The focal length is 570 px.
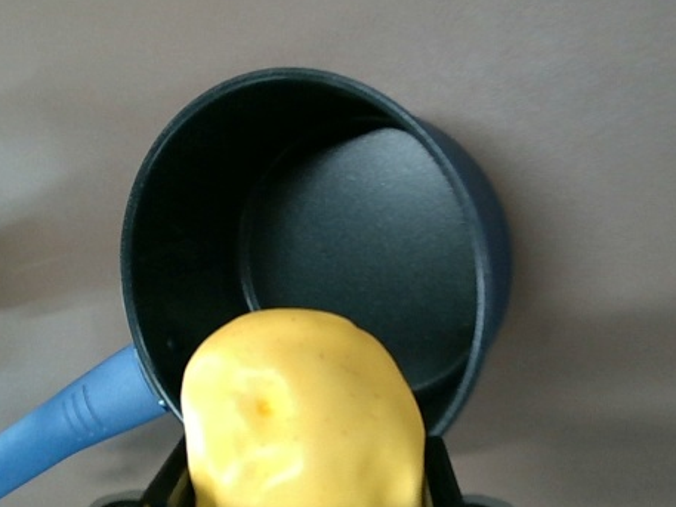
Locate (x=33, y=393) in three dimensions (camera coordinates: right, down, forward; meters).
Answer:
(-0.233, 0.108, 0.442)

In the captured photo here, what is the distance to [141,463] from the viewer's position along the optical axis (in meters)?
0.389

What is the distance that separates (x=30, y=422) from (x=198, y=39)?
23.2 cm

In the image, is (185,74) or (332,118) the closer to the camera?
(332,118)

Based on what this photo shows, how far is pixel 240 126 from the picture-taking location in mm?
267

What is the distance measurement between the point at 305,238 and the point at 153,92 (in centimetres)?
14.3

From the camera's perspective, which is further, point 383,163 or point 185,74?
point 185,74

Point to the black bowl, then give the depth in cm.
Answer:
(320,246), 31.4 cm

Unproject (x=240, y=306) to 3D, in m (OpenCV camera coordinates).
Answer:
(-0.056, 0.030, 0.328)

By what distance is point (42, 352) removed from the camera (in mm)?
432

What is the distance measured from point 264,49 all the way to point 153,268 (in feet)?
0.459

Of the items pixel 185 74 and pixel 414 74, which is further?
pixel 185 74

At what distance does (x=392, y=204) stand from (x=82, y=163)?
230mm

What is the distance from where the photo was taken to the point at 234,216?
0.322m

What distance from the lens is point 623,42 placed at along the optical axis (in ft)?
0.801

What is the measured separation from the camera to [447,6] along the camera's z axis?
277mm

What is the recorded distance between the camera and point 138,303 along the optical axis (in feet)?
0.872

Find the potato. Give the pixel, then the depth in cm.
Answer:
[305,454], 12.7 cm

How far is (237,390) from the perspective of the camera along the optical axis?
133mm
